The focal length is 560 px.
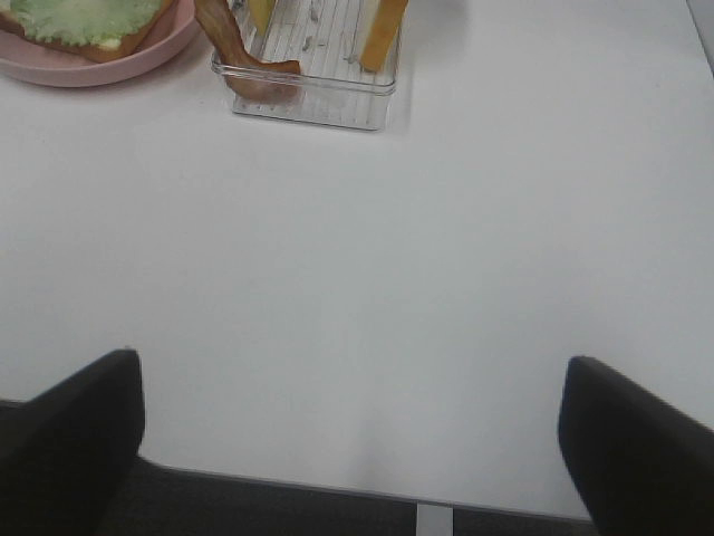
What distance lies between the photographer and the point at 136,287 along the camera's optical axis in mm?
353

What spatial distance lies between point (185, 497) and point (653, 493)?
0.264 meters

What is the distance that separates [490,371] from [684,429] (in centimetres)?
25.5

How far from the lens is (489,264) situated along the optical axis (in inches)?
14.83

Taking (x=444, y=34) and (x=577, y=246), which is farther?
(x=444, y=34)

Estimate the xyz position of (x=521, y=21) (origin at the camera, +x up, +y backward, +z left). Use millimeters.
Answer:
(205, -513, -150)

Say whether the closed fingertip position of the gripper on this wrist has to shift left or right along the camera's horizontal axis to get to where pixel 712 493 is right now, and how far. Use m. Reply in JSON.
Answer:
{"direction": "right", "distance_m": 0.049}

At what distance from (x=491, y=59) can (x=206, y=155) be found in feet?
0.838

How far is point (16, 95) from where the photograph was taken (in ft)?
1.411

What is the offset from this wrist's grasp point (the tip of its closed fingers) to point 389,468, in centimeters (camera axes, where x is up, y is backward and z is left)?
(-8.9, -18.5, -1.8)

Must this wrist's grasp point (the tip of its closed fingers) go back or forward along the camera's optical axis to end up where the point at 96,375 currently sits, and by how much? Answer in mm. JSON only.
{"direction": "back", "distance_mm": 20}

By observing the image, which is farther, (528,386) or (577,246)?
(577,246)

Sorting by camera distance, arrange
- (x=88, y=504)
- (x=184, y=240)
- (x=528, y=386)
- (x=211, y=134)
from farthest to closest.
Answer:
(x=211, y=134)
(x=184, y=240)
(x=528, y=386)
(x=88, y=504)

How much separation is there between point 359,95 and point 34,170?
235 millimetres

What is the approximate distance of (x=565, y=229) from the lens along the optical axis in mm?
396

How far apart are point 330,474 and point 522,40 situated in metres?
0.397

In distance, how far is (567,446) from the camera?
0.390 ft

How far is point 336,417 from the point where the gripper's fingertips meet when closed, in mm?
209

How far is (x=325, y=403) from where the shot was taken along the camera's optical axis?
322 mm

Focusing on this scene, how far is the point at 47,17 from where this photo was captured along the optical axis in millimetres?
436

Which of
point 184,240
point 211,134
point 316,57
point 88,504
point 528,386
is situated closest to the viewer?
point 88,504

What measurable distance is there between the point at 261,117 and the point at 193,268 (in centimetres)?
13.8

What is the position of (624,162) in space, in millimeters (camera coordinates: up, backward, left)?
(65, -432, -205)

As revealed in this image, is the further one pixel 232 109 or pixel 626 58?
pixel 626 58

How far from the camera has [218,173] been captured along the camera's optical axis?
15.86 inches

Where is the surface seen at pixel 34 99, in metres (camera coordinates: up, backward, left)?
(0.112, -0.428, 0.246)

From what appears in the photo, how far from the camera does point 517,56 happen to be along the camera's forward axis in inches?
19.22
